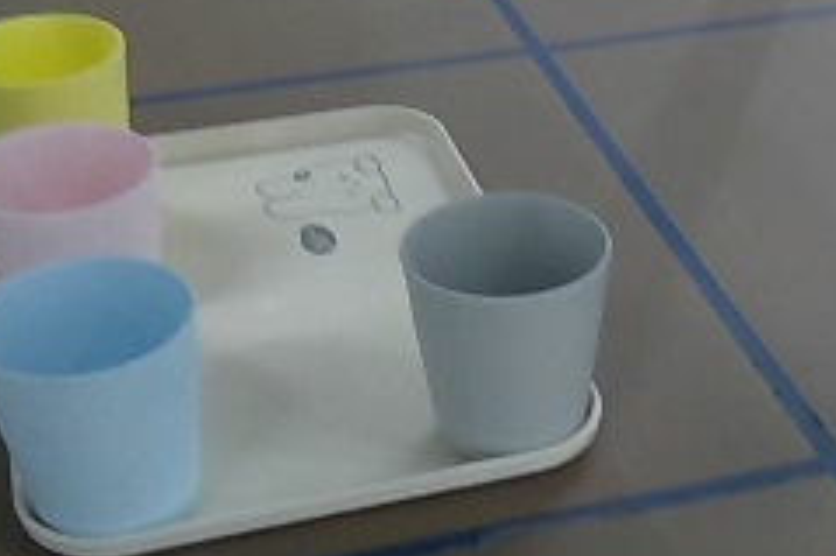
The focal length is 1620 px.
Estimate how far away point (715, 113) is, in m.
0.900
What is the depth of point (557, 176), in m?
0.839
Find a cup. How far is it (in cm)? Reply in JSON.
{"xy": [505, 271], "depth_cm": 62.6}
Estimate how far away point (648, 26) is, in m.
1.004
